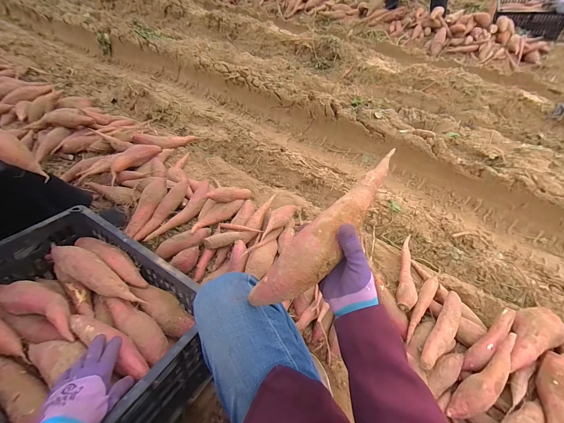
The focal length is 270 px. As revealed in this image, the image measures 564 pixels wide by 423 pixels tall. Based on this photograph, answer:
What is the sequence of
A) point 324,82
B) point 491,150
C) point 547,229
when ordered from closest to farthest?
point 547,229, point 491,150, point 324,82

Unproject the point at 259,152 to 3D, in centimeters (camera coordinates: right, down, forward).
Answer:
(-10.0, -26.5, 121.9)

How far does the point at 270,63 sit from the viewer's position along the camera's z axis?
1631mm

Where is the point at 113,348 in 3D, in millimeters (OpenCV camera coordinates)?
(-284, 231, 461)

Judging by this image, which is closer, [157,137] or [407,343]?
[407,343]

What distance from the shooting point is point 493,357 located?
639mm

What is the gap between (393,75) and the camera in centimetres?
172.5

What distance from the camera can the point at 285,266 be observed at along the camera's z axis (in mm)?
349

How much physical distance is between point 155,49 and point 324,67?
3.610ft

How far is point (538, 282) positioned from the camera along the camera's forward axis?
0.898m

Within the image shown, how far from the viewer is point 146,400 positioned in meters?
0.471

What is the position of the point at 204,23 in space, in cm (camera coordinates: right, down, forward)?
(-65.3, -159.3, 231.6)

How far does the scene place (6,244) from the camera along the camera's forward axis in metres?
0.621

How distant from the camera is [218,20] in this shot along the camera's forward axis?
218.7 cm

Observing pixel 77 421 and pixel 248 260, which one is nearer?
pixel 77 421

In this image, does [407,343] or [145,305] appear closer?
[145,305]

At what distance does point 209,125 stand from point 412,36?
1.975 metres

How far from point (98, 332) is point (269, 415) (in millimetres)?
350

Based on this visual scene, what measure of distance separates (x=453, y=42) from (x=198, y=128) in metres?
2.137

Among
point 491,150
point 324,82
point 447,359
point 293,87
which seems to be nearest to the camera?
point 447,359

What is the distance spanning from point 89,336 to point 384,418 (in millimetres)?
498

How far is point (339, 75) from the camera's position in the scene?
6.137 ft

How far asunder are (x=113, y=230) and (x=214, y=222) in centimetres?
27.5
